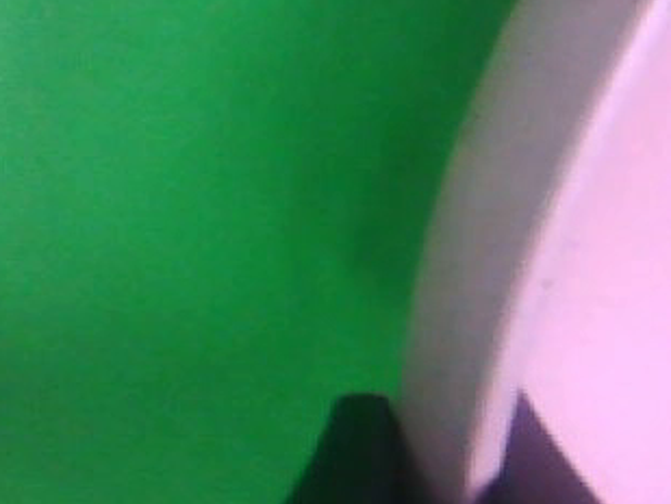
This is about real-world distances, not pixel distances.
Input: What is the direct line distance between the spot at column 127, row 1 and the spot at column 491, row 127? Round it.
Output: Roughly 10 cm in a straight line.
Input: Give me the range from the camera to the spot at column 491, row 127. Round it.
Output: Somewhere near 9 cm.
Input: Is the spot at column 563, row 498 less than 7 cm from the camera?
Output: no
